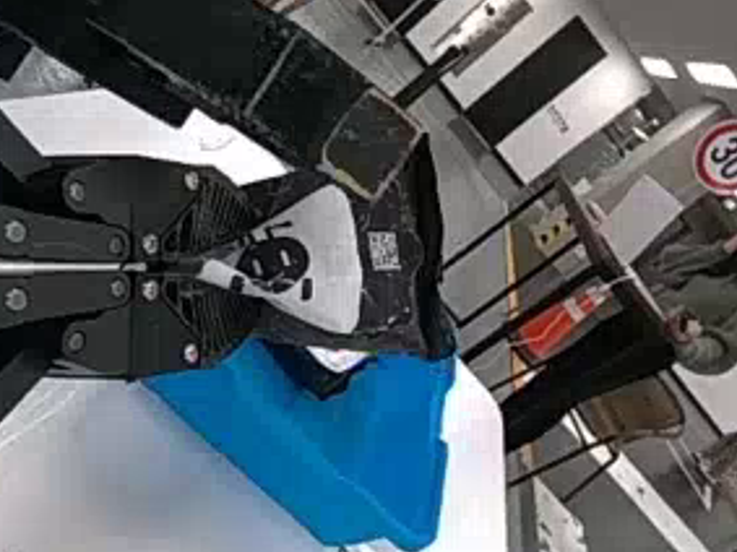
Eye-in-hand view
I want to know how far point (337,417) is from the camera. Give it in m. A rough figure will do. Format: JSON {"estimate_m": 0.5}
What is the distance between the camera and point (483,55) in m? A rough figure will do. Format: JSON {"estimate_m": 6.0}
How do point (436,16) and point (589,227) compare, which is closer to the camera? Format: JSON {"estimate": "point (589,227)"}
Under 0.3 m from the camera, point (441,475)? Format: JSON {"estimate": false}
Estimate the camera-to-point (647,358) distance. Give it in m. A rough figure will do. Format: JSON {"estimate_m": 1.7}
